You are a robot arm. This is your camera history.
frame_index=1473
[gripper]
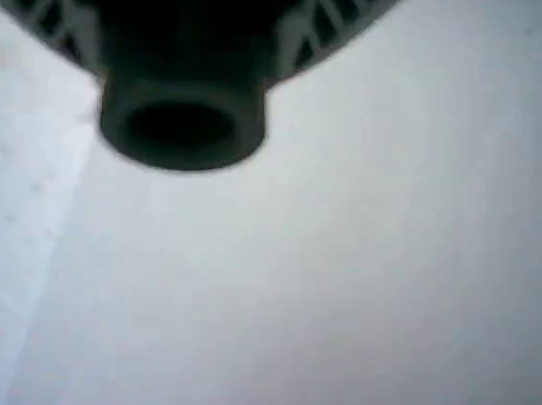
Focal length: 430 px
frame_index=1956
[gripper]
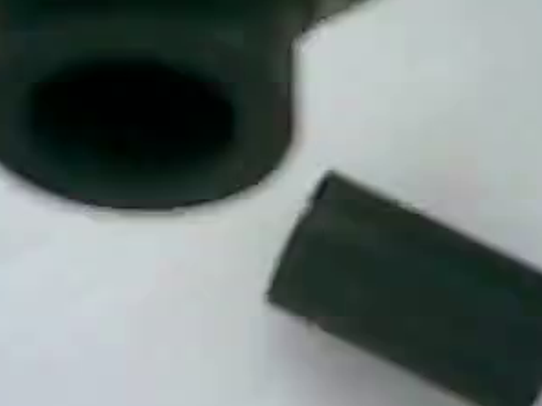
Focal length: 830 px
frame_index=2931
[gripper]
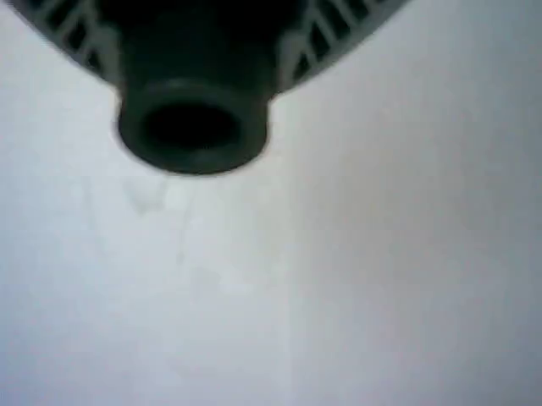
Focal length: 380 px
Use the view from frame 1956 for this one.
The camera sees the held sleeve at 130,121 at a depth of 80 mm.
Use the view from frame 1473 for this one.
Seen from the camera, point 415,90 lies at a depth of 230 mm.
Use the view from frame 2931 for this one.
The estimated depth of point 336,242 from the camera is 235 mm.
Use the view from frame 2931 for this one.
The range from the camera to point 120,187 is 248 mm.
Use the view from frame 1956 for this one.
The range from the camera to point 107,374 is 261 mm.
